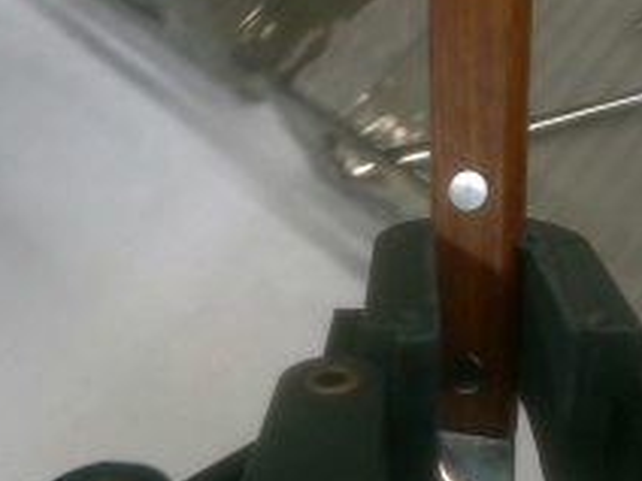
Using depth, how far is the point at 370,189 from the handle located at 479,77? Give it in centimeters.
Best guess: 17.4 cm.
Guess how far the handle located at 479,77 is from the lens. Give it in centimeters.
It's 7.9 cm away.
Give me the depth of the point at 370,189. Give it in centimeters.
It's roughly 25.3 cm from the lens.
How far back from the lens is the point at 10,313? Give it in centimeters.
Roughly 27.8 cm.
